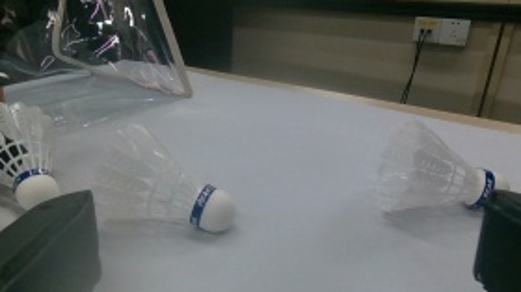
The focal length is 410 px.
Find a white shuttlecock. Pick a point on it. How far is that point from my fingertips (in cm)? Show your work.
Where the fingertips would meet: at (282, 201), depth ≈ 11.2 cm
White shuttlecock: at (8, 132), depth ≈ 27.2 cm
Forward = object depth − fingertip depth = 27.2 − 11.2 = 16.0 cm
Right of the fingertips ≈ -17.3 cm
Down from the fingertips ≈ -3.7 cm
Total distance = √(forward² + right² + down²) = √(16.0² + (-17.3)² + (-3.7)²) = 23.9 cm
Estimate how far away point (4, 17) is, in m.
0.34
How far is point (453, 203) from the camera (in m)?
0.27
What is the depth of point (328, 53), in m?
1.57
